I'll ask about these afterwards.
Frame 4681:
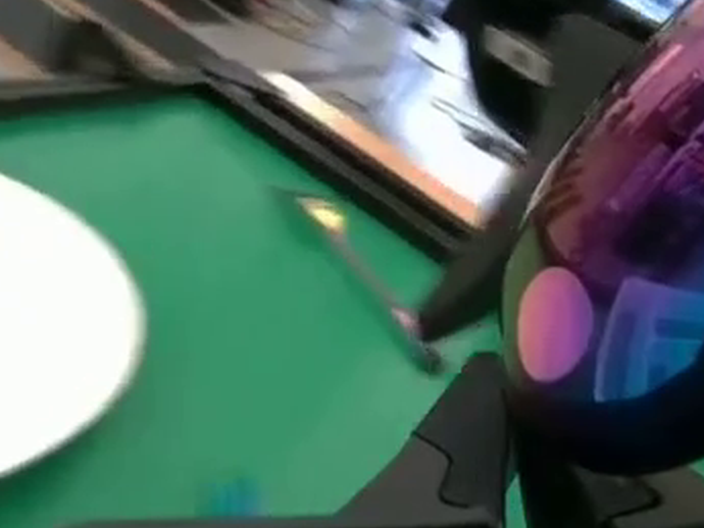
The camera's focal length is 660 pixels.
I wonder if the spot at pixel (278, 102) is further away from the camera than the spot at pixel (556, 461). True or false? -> True
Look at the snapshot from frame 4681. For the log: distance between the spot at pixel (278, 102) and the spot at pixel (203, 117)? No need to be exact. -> Around 9 cm
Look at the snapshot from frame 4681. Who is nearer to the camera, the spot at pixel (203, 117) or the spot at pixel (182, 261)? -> The spot at pixel (182, 261)
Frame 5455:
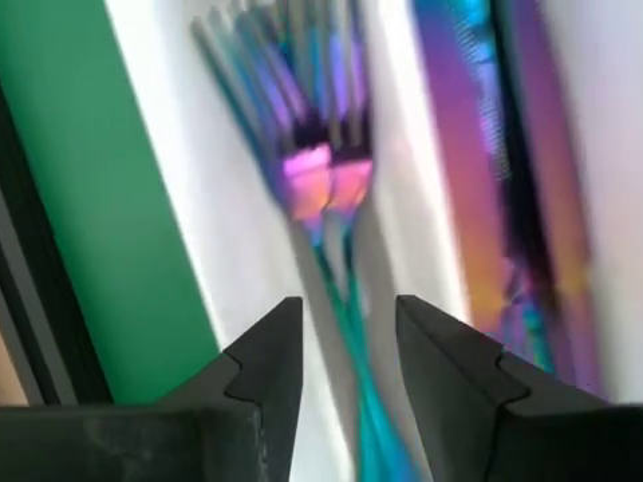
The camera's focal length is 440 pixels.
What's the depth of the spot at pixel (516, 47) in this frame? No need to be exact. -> Around 12 cm
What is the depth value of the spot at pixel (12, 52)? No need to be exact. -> Around 16 cm
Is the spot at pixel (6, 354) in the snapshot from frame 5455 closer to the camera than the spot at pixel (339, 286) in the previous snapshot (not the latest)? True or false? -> True
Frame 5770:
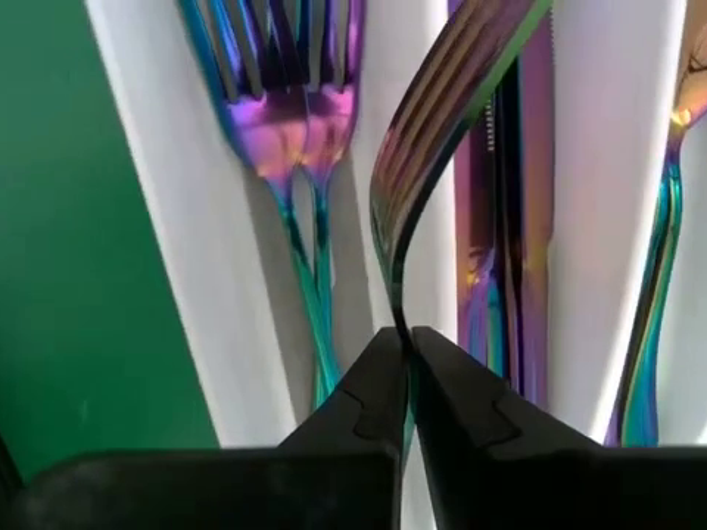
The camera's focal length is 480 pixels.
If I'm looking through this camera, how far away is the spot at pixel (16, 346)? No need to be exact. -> Around 15 cm
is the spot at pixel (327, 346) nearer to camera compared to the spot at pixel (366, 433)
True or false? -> False
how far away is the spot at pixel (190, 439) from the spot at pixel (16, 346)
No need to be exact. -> Around 6 cm
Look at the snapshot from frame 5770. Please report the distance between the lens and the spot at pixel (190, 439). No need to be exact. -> Around 18 cm
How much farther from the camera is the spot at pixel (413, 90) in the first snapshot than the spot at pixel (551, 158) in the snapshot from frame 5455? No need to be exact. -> 378 cm
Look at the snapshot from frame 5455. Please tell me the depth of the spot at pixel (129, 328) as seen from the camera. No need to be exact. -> Around 18 cm
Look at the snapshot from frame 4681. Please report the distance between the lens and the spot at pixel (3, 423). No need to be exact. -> Around 26 cm
